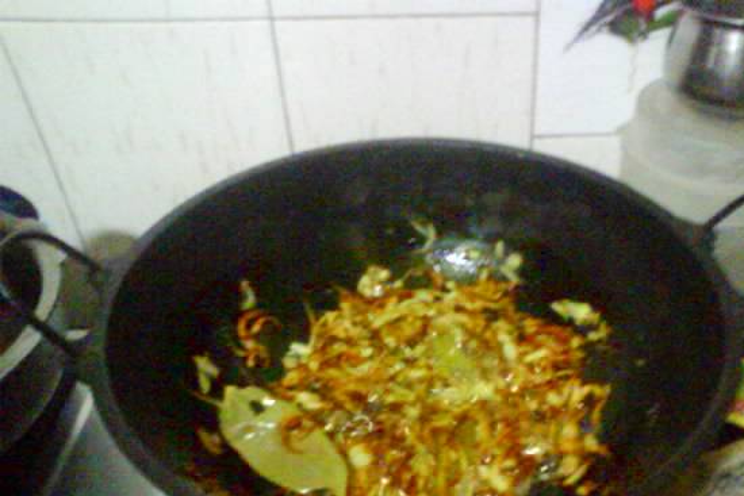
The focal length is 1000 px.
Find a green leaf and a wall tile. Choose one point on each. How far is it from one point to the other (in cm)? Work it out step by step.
Green leaf: pixel (269, 449), depth ≈ 51.9 cm
Wall tile: pixel (407, 77), depth ≈ 59.0 cm
Difference in the image plane ≈ 22.2 cm
Depth difference = 59.0 − 51.9 = 7.1 cm
Distance = √(difference in the image plane² + depth difference²) = √(22.2² + 7.1²) = 23.3 cm
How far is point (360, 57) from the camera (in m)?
0.581
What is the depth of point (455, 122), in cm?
61.2
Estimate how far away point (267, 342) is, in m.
0.579
